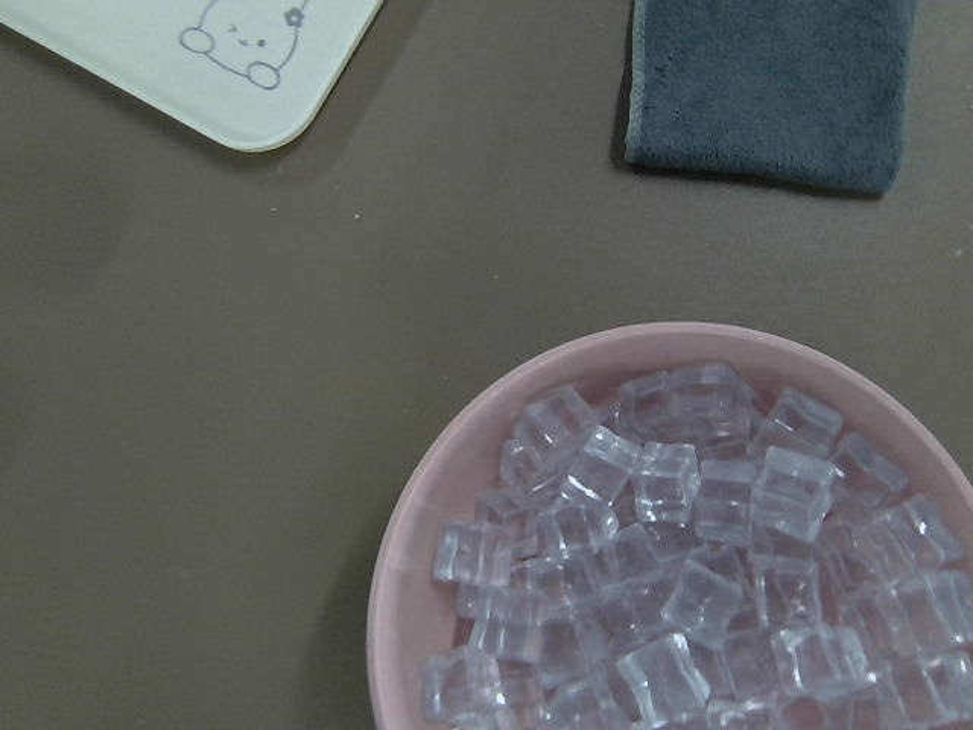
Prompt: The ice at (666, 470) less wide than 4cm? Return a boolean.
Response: true

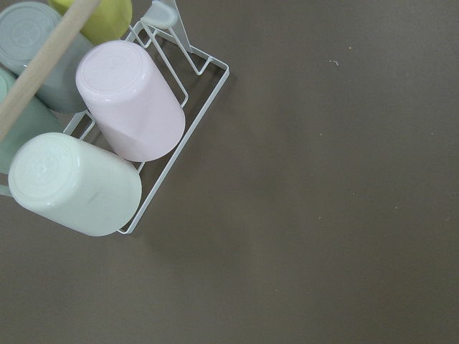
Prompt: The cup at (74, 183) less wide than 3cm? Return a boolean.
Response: false

